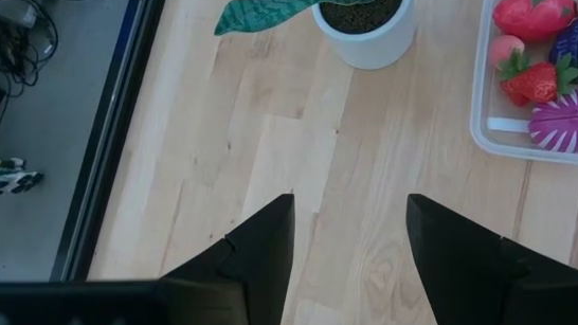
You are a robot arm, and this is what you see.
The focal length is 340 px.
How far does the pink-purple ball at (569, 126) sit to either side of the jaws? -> right by 192 millimetres
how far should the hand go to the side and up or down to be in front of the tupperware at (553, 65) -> right by 185 millimetres, up by 27 millimetres
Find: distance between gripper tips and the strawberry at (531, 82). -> 255 millimetres
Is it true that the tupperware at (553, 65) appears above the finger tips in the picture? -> yes
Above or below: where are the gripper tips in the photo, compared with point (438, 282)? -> above
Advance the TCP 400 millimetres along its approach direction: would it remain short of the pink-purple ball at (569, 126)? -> no
